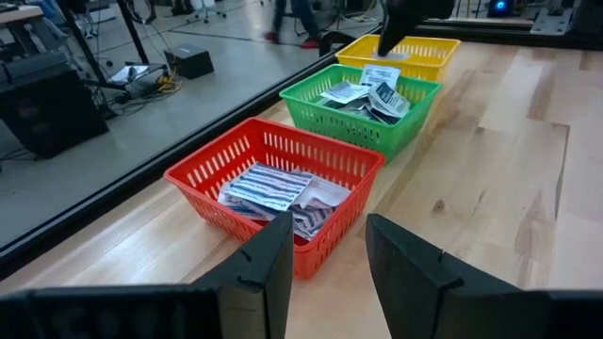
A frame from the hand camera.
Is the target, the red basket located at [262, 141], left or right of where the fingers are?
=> The red basket located at [262, 141] lies to the gripper's left.
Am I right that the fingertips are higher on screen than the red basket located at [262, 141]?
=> No.
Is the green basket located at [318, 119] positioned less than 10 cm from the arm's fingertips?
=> No
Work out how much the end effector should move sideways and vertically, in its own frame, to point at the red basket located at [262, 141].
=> The in-plane displacement from the gripper axis to the red basket located at [262, 141] amounts to 2.2 in to the left and 1.0 in down.
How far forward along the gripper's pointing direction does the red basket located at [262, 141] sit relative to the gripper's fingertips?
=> The axial distance from the jaws to the red basket located at [262, 141] is 8.5 in.
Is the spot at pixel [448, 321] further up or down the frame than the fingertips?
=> In the frame, the spot at pixel [448, 321] appears further down.
